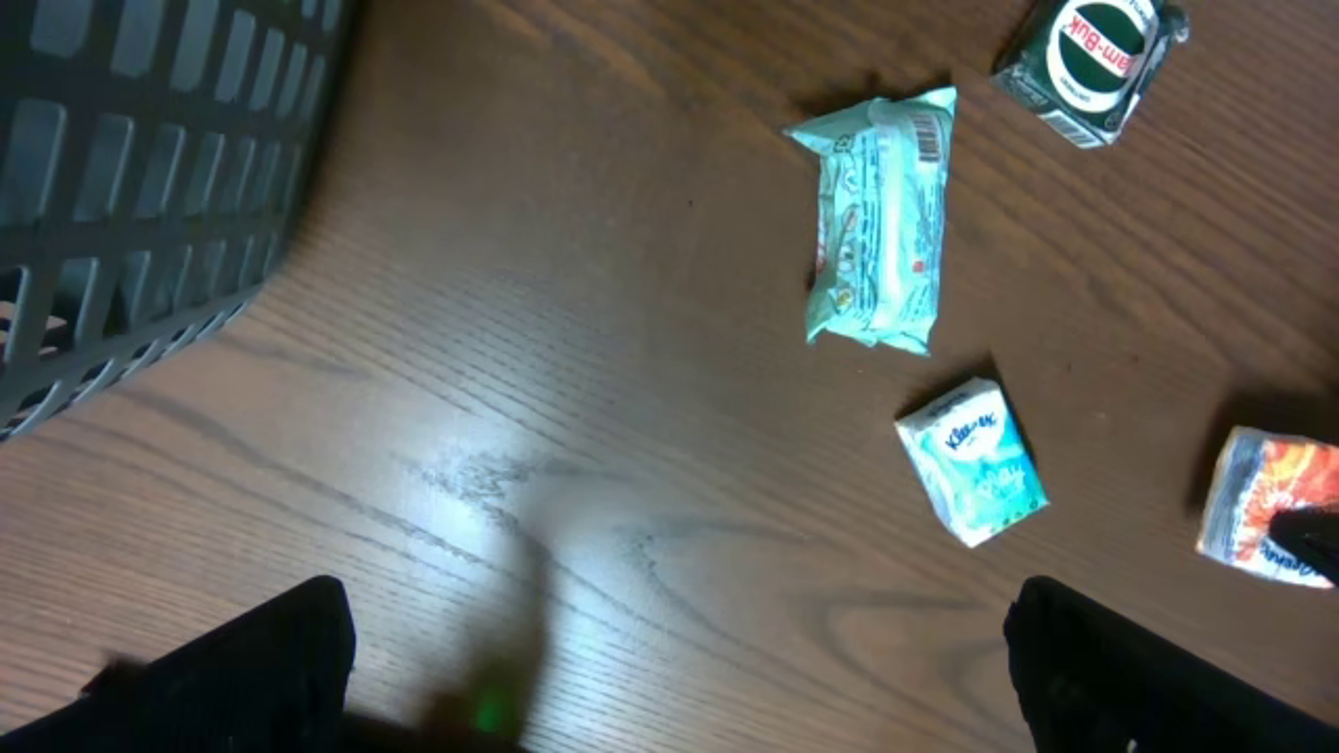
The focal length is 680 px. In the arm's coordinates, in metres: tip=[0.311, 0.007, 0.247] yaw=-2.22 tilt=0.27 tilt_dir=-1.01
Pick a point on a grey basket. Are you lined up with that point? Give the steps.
Grey basket: at (164, 93)
Going straight down, the gripper lands at: (623, 342)
Gap right in the picture ≈ -0.119 m
Gap up in the picture ≈ 0.087 m
Picture right, in the arm's axes = (cos(yaw), sin(yaw)) = (cos(-2.22), sin(-2.22)) = (-0.605, -0.797)
Picture up, in the arm's axes = (-sin(yaw), cos(yaw)) = (0.797, -0.605)
Move = gap right · picture right + gap up · picture up = -0.119 · (-0.605, -0.797) + 0.087 · (0.797, -0.605) = (0.141, 0.042) m
New position = tip + move = (0.311, 0.007) + (0.141, 0.042) = (0.452, 0.049) m
Length of the move = √(0.141² + 0.042²) = 0.147 m
Lined up (within 0.02 m)? 0.147 ≥ 0.02, so no
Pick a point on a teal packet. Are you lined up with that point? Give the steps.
Teal packet: at (875, 143)
Going straight down, the gripper lands at: (623, 342)
Gap right in the picture ≈ 0.111 m
Gap up in the picture ≈ 0.095 m
Picture right, in the arm's axes = (cos(yaw), sin(yaw)) = (cos(-2.22), sin(-2.22)) = (-0.605, -0.797)
Picture up, in the arm's axes = (-sin(yaw), cos(yaw)) = (0.797, -0.605)
Move = gap right · picture right + gap up · picture up = 0.111 · (-0.605, -0.797) + 0.095 · (0.797, -0.605) = (0.009, -0.146) m
New position = tip + move = (0.311, 0.007) + (0.009, -0.146) = (0.320, -0.139) m
Length of the move = √(0.009² + (-0.146)²) = 0.146 m
Lined up (within 0.02 m)? 0.146 ≥ 0.02, so no
